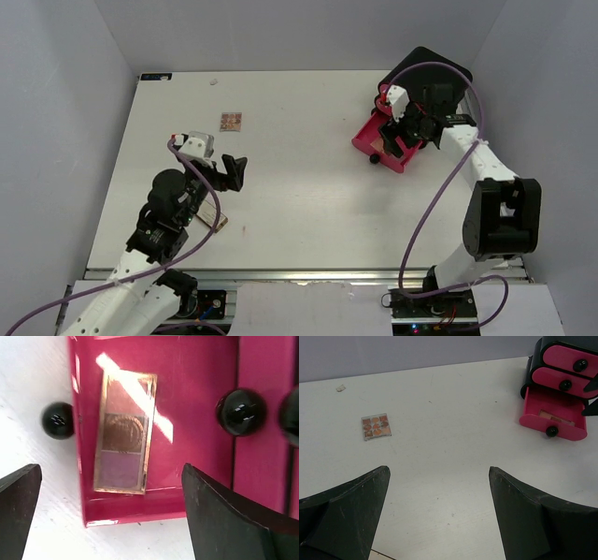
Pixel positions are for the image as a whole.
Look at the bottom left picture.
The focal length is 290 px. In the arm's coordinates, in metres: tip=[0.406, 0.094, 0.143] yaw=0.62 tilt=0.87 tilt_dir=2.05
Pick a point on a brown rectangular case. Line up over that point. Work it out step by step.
Brown rectangular case: at (124, 432)
Going straight down, the gripper lands at: (96, 455)
Error right in the image ≈ 0.024 m
Error up in the image ≈ 0.022 m
Image right, in the arm's axes = (cos(yaw), sin(yaw)) = (cos(0.62), sin(0.62)) = (0.814, 0.581)
Image up, in the arm's axes = (-sin(yaw), cos(yaw)) = (-0.581, 0.814)
Move = error right × image right + error up × image up = 0.024 × (0.814, 0.581) + 0.022 × (-0.581, 0.814) = (0.007, 0.032) m
Target = tip + move = (0.406, 0.094) + (0.007, 0.032) = (0.413, 0.126) m
Length of the move = √(0.007² + 0.032²) = 0.033 m
Lined up before the move (within 0.02 m)? 0.033 ≥ 0.02, so no
